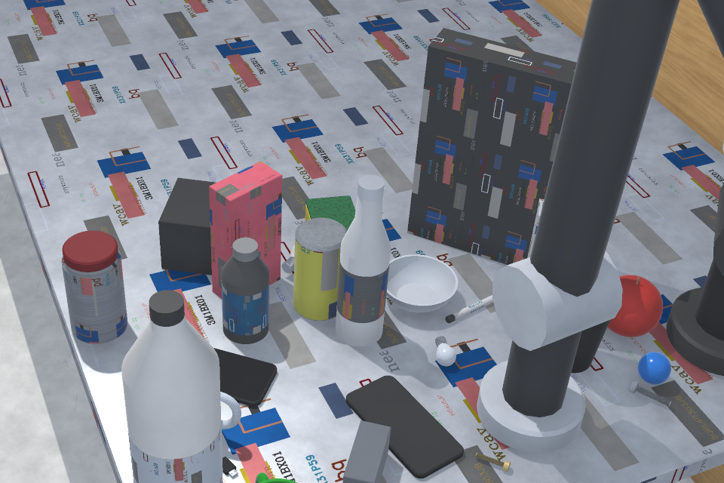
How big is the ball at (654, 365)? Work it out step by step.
Physical size ≈ 3.9 cm
Endpoints: (654, 352), (654, 384)
Apparent size = 384 − 352 = 32 px
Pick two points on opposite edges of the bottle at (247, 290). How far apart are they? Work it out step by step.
Physical size ≈ 5.6 cm
Endpoints: (222, 290), (268, 290)
Apparent size = 268 − 222 = 46 px
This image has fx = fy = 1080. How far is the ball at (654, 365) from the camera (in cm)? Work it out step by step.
Distance from the camera = focal length × physical size / apparent size = 1080 × 3.9 / 32 = 131.6 cm
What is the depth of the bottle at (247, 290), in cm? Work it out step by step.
Distance from the camera = focal length × physical size / apparent size = 1080 × 5.6 / 46 = 131.5 cm
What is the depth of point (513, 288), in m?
1.134
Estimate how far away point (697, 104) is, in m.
1.774
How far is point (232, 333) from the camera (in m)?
1.332
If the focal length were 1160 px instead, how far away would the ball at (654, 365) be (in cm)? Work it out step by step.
Distance from the camera = focal length × physical size / apparent size = 1160 × 3.9 / 32 = 141.4 cm
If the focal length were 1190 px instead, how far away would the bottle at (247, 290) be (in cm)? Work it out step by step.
Distance from the camera = focal length × physical size / apparent size = 1190 × 5.6 / 46 = 144.9 cm
